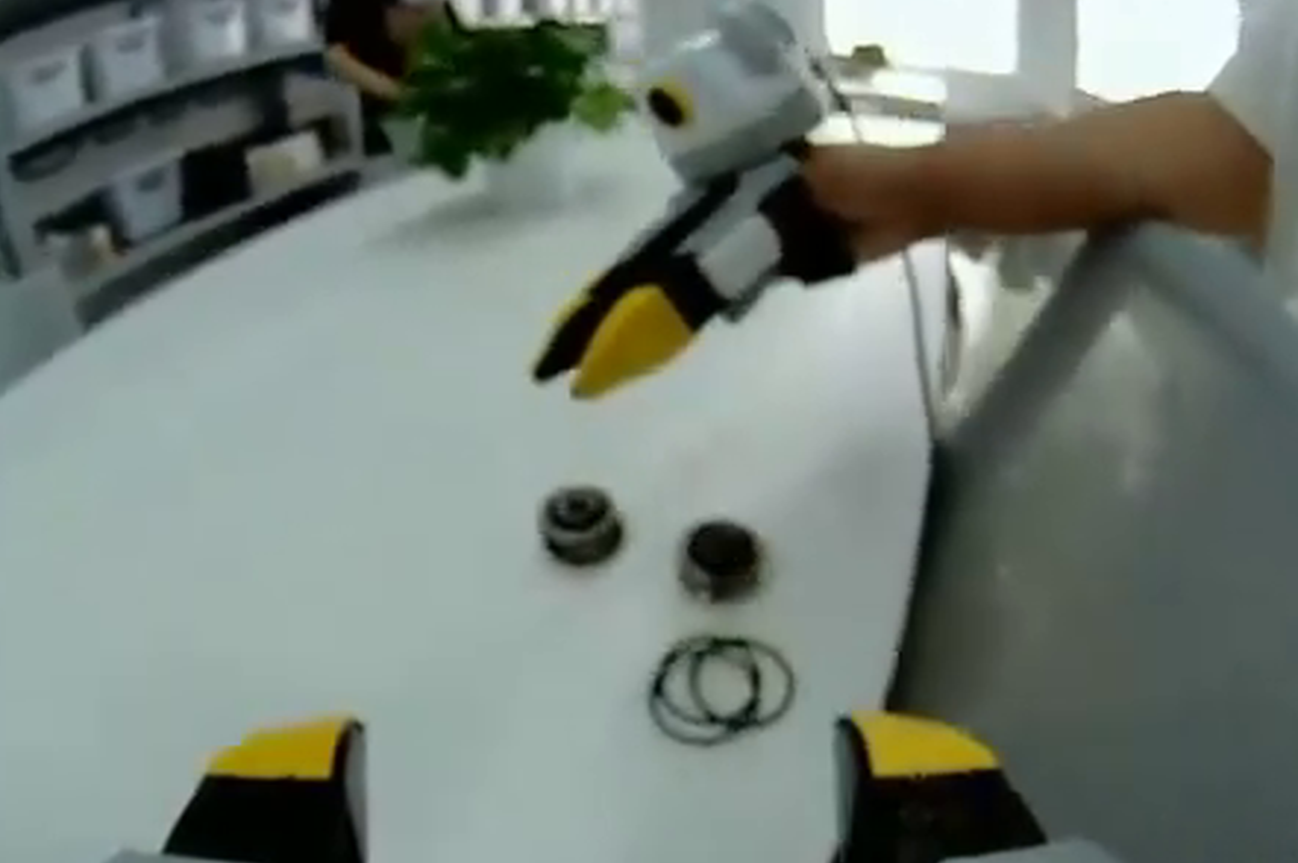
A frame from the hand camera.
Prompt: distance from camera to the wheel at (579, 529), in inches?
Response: 12.1

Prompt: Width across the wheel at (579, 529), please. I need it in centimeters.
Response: 4.0

